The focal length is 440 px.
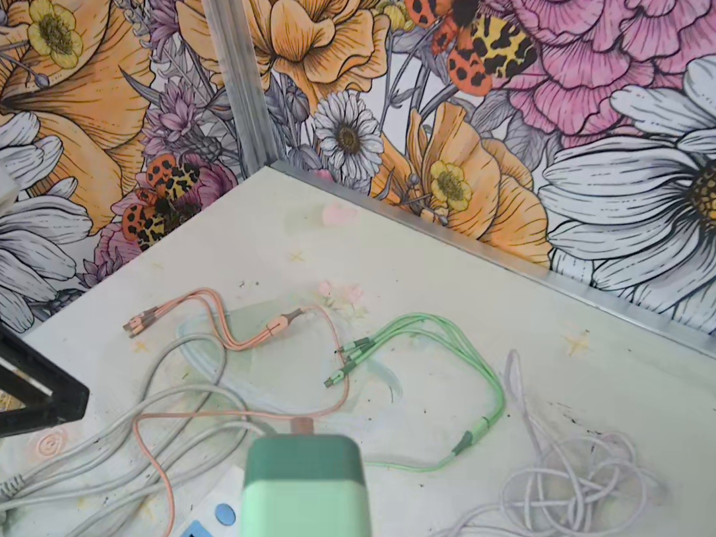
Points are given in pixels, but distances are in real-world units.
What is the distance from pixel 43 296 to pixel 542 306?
643 millimetres

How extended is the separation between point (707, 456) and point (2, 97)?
2.492 ft

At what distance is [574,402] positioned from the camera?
1.324 ft

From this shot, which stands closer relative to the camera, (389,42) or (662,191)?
(662,191)

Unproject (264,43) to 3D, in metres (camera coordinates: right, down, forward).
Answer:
(-0.140, -0.300, 0.675)

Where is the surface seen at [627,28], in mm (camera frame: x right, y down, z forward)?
(202, -168, 392)

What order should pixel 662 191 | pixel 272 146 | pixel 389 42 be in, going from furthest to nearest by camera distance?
1. pixel 272 146
2. pixel 389 42
3. pixel 662 191

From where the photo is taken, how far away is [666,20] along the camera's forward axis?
0.375 meters

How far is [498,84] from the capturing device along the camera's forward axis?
18.88 inches

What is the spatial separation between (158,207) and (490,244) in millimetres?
494

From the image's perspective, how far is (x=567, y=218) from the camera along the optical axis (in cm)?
50.3

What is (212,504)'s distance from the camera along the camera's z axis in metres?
0.328

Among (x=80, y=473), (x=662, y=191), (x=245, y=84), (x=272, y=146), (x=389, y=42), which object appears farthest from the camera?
(x=272, y=146)

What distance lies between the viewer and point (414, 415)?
15.92 inches

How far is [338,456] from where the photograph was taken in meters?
0.092

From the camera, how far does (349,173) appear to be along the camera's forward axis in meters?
0.700

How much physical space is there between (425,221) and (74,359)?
1.573 ft

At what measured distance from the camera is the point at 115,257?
2.137 ft

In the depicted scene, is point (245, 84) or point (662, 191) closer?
point (662, 191)

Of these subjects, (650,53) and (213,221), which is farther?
(213,221)

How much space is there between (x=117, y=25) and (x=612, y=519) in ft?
2.332

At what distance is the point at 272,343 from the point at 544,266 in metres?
0.327

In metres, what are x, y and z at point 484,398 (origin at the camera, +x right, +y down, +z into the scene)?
(0.114, 0.114, 0.413)
